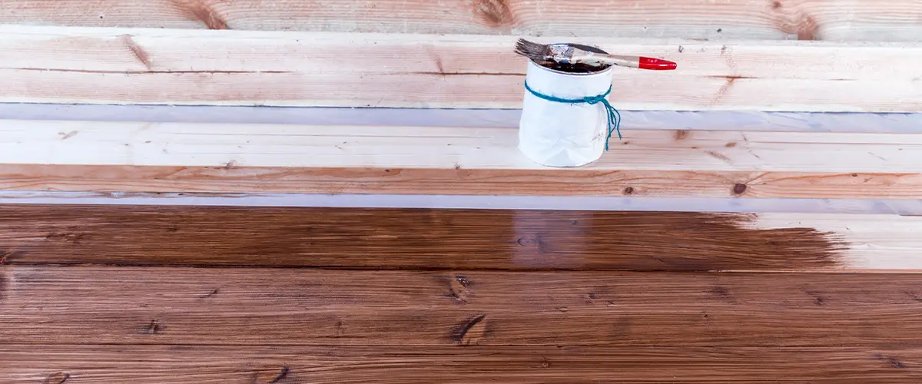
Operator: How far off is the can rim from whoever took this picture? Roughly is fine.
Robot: As far as I can tell, the can rim is 35 inches from the camera.
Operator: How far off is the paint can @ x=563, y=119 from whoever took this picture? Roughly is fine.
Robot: The camera's distance to the paint can @ x=563, y=119 comes out to 36 inches.
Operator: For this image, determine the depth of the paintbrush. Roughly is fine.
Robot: In camera coordinates, the paintbrush has a depth of 35 inches.
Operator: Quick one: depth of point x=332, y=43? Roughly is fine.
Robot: The distance from the camera to point x=332, y=43 is 42 inches.
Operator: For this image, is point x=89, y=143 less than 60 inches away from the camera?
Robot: yep
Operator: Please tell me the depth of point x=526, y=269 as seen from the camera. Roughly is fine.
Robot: Point x=526, y=269 has a depth from the camera of 35 inches.
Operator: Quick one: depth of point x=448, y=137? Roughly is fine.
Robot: Point x=448, y=137 sits 42 inches from the camera.
